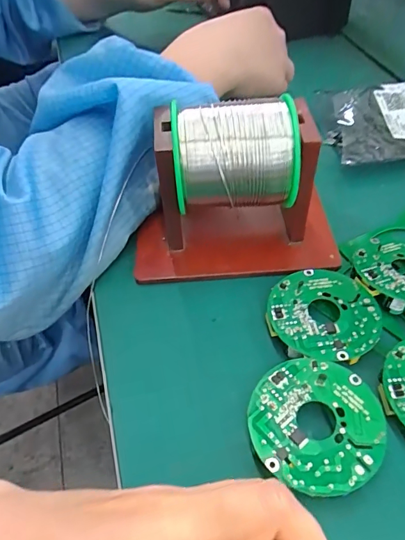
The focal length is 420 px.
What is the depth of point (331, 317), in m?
0.245
